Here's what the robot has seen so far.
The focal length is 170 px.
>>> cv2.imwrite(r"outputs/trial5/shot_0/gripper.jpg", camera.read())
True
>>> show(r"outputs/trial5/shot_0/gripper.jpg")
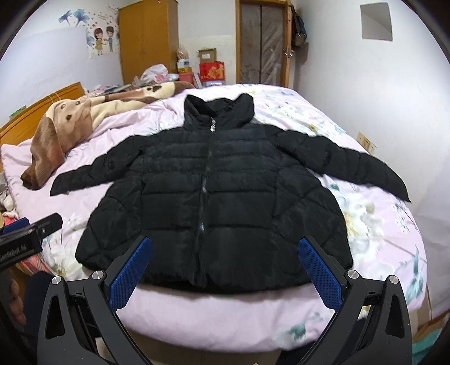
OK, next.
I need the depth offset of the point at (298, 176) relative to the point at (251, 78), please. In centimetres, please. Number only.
-227.9
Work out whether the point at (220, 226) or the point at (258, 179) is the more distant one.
point at (258, 179)
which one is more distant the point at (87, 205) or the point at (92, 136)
point at (92, 136)
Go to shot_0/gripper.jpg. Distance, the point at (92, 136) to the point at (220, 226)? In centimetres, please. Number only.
90.9
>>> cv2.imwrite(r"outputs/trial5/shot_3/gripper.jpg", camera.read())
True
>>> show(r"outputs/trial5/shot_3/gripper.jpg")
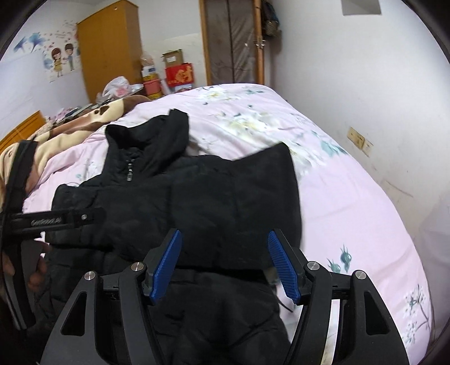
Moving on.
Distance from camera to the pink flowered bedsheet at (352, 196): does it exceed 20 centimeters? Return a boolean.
True
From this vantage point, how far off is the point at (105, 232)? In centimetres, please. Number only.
23.9
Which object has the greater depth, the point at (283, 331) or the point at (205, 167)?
point at (205, 167)
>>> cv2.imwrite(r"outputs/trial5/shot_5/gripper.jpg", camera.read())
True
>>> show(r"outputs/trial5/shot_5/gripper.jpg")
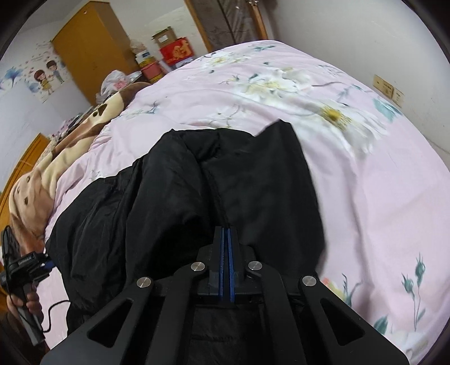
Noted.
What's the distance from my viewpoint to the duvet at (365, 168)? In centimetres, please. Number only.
16.3
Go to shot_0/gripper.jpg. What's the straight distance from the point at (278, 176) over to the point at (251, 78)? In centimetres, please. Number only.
301.6
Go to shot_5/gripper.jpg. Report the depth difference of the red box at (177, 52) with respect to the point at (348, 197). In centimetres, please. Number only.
154.1
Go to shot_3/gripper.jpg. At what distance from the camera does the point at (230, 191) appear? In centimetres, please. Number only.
24.2
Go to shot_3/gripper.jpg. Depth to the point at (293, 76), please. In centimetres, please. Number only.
155.0
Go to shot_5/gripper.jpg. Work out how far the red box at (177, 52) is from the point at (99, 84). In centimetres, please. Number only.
111.8
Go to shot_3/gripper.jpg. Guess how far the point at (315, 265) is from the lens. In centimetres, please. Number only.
7.3
